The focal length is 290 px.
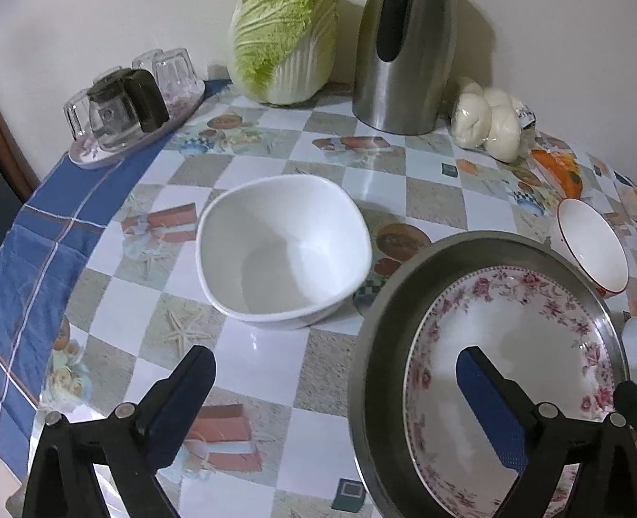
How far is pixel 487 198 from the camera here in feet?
0.943

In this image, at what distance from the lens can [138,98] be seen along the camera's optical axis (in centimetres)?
30.4

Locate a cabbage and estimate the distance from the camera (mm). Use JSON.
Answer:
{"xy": [285, 34], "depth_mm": 270}

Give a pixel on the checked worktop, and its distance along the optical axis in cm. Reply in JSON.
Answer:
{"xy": [269, 367], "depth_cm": 19.6}

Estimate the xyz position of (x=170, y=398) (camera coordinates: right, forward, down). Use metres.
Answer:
(-0.046, 0.073, 0.042)

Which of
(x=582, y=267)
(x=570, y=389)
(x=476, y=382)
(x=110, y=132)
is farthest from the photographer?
(x=110, y=132)

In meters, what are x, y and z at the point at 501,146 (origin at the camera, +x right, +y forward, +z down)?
(0.234, 0.303, -0.147)

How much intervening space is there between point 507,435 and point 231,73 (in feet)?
1.466

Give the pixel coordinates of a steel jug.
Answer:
(407,39)

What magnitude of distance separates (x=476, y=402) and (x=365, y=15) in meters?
0.390

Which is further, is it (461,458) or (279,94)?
(279,94)

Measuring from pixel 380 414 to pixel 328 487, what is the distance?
0.260 ft

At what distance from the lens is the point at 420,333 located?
0.497 feet

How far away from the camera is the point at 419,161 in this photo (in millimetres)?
318

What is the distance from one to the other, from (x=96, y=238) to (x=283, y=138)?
254mm

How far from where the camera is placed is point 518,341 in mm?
176

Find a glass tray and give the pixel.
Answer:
(178, 114)

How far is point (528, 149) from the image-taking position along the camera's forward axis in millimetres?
309

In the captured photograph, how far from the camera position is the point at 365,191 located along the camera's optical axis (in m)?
0.287

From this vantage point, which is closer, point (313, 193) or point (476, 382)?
point (476, 382)

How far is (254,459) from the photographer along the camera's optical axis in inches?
6.26
